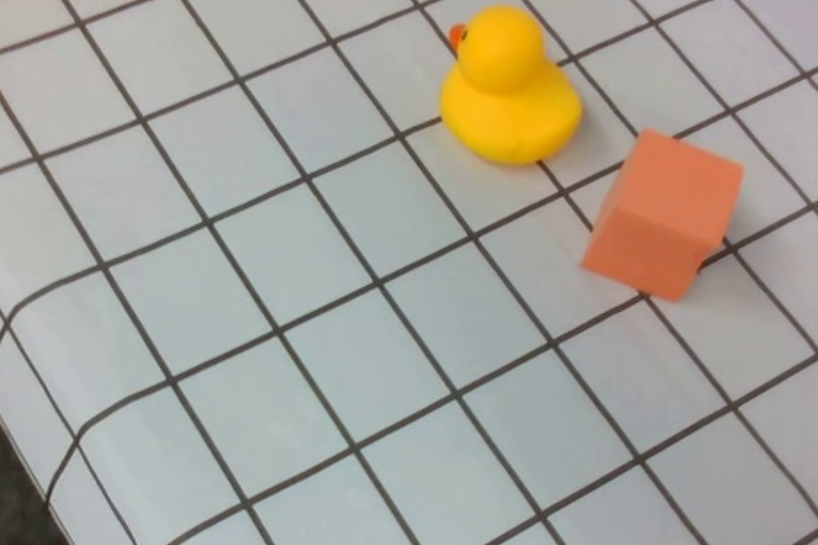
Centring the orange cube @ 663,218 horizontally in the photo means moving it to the left.
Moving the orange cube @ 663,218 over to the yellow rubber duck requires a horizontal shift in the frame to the left.
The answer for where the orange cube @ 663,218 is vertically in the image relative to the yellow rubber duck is down.
